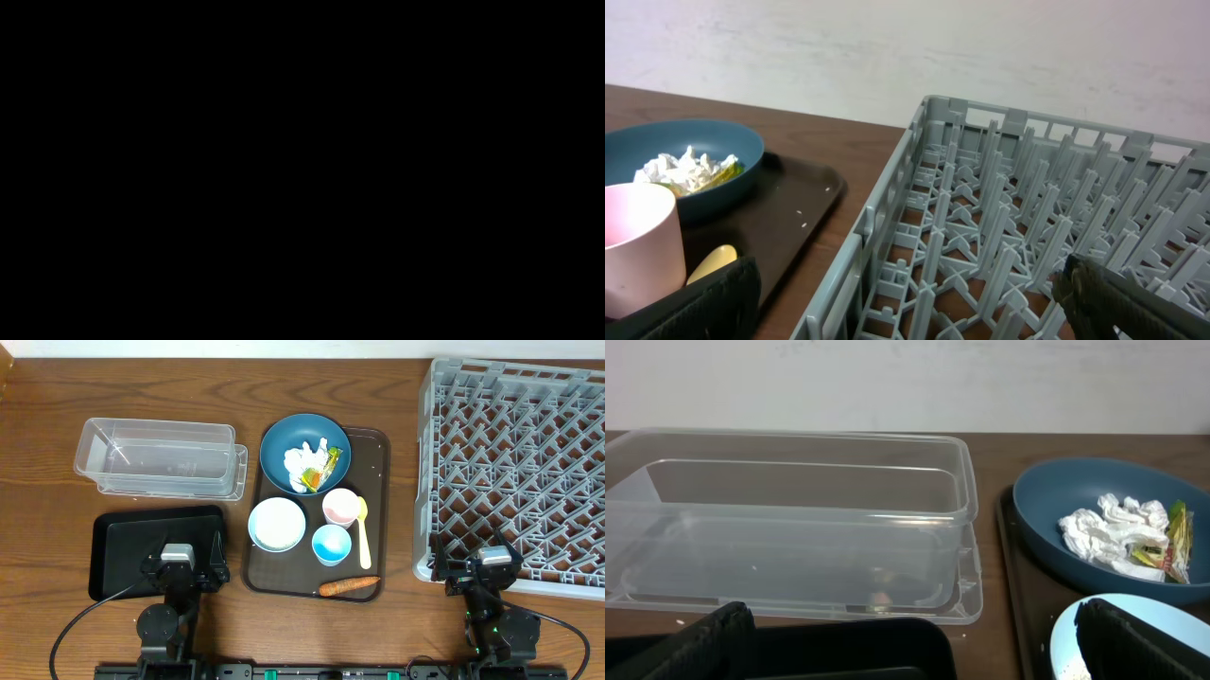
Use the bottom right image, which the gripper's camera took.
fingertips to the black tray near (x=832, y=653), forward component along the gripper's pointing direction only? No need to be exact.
Around 4 inches.
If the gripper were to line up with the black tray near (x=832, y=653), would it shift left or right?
Left.
